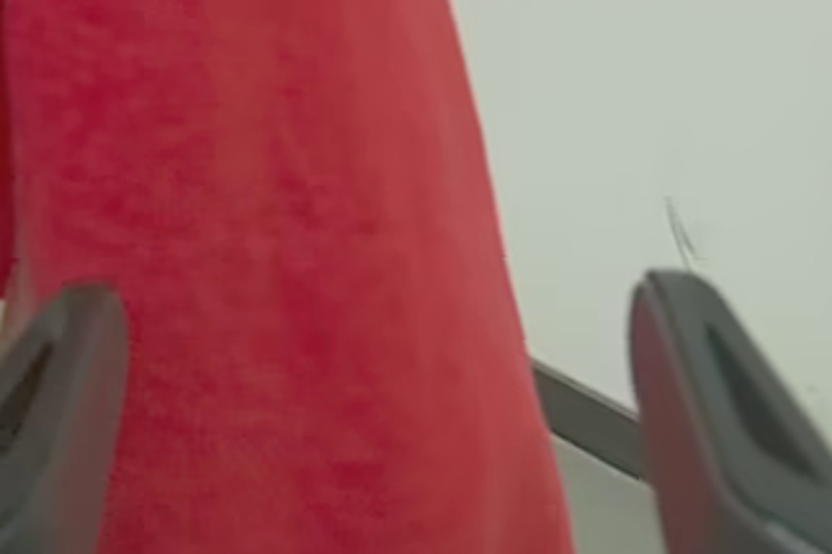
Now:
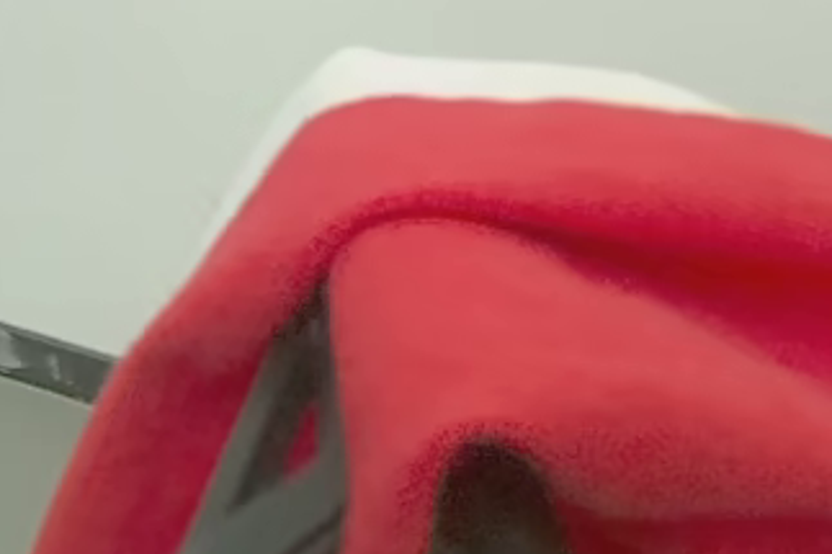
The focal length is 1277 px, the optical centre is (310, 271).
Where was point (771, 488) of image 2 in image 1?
moved
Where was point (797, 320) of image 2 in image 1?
moved
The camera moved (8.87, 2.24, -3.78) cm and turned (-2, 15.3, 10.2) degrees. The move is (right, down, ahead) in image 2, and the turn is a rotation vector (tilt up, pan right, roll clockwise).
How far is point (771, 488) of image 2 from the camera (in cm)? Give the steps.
In image 1: it moved, so can't triangulate
Estimated depth ≈ 8.0 cm
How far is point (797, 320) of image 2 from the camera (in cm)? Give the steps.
In image 1: it moved, so can't triangulate
Estimated depth ≈ 9.1 cm
